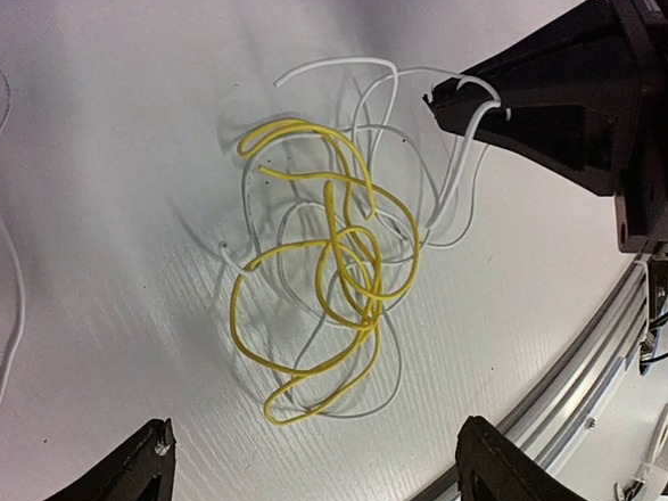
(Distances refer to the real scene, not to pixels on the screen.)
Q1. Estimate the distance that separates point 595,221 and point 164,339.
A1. 32 centimeters.

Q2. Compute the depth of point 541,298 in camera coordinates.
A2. 23 centimeters.

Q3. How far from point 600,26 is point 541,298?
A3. 18 centimeters.

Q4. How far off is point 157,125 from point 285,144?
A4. 5 centimeters.

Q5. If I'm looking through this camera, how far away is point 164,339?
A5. 12 centimeters.

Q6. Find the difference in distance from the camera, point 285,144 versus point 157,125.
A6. 2 centimeters.

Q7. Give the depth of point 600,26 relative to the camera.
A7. 9 centimeters.

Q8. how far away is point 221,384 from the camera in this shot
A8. 13 centimeters.

